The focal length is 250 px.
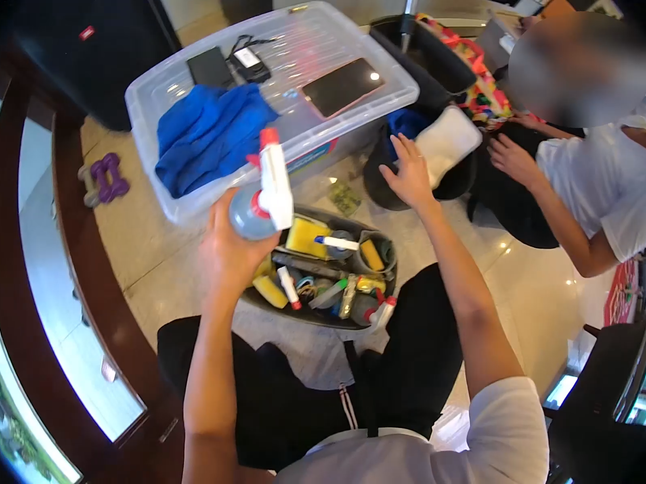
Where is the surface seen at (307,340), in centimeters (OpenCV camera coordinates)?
(-4.2, 27.6, 65.5)

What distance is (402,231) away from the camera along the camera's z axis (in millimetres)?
721

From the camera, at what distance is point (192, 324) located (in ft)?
1.03

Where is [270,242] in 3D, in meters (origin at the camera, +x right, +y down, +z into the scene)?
(-0.066, 0.000, 0.307)

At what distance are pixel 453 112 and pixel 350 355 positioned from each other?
0.60 meters

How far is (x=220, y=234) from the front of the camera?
279 mm

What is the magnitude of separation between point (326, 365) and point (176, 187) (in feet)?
1.96

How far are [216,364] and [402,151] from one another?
462 mm

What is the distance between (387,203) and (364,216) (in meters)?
0.08

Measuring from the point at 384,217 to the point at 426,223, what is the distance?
323 millimetres

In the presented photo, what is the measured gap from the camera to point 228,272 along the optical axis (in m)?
0.28

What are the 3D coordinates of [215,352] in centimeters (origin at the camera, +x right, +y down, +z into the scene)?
(-13.0, 13.6, 26.0)

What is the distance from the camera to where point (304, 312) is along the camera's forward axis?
55.7cm

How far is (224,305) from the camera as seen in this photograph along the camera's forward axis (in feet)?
0.90

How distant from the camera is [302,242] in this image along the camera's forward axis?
1.840 feet

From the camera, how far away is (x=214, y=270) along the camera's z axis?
277 mm

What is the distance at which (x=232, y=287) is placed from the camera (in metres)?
0.28
